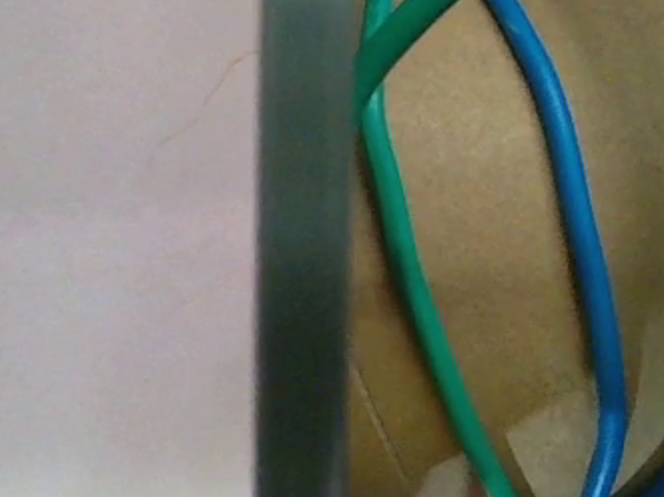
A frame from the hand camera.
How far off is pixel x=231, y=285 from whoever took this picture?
about 35.7 centimetres

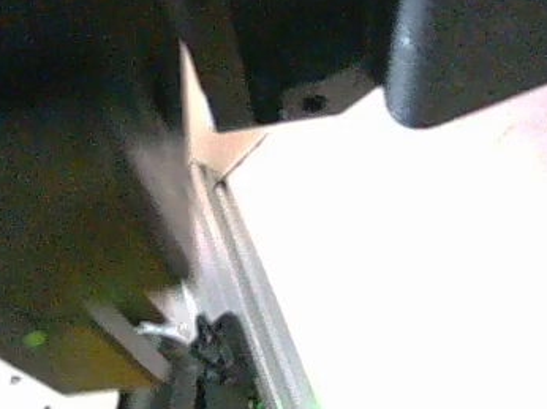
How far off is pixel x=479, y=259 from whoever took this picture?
about 42.5 centimetres

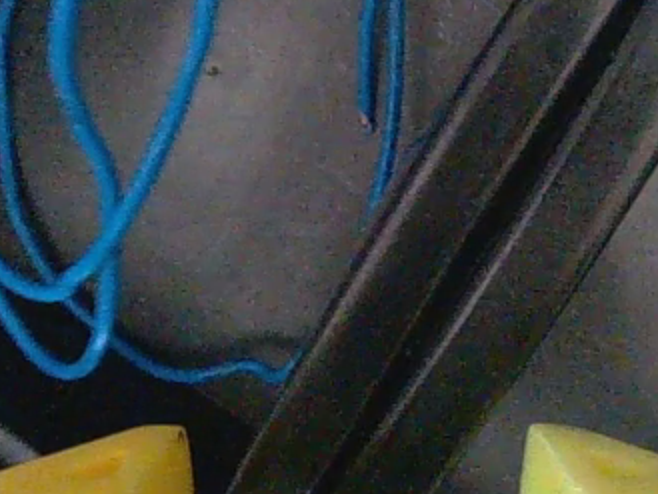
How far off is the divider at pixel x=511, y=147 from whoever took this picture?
about 7.8 centimetres

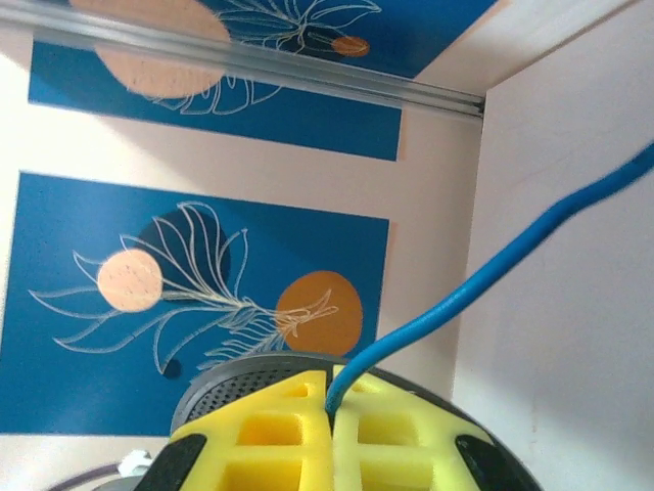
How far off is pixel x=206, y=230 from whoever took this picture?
about 68.4 centimetres

